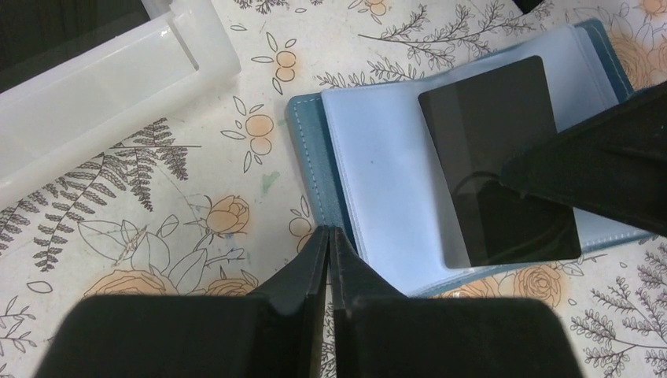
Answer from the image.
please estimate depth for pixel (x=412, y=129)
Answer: I'd say 15.8 centimetres.
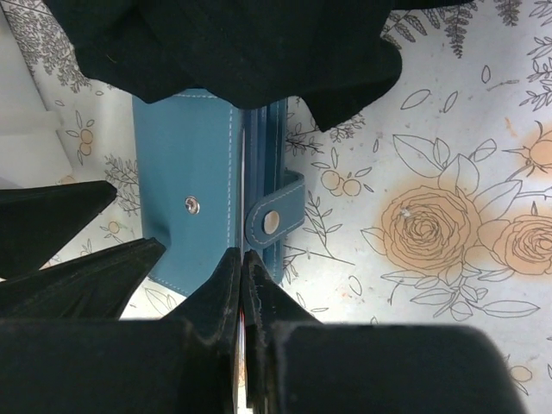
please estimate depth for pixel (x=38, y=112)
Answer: I'd say 21.2 centimetres.
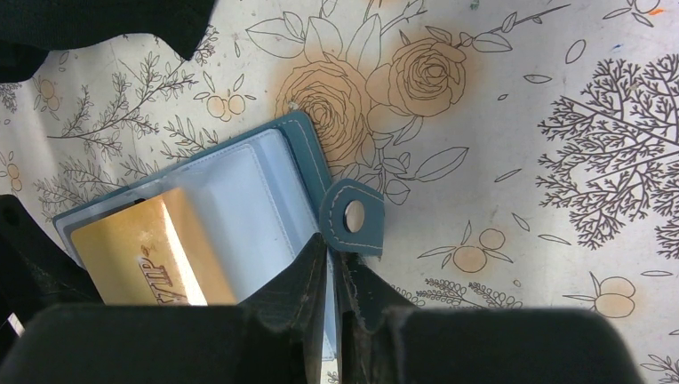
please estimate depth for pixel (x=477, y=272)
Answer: I'd say 14.1 centimetres.
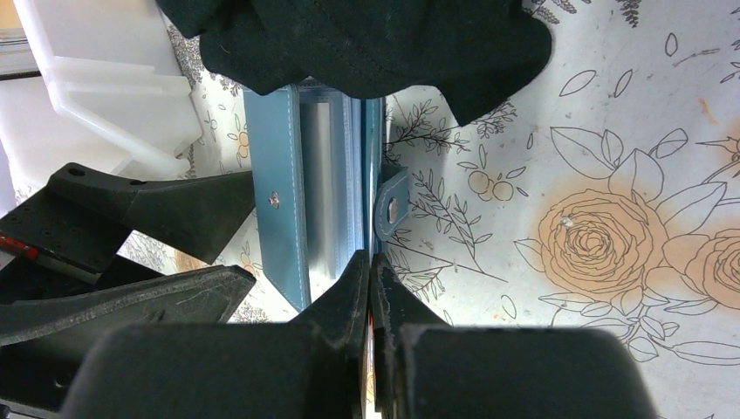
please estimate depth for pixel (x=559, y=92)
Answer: I'd say 13.2 centimetres.
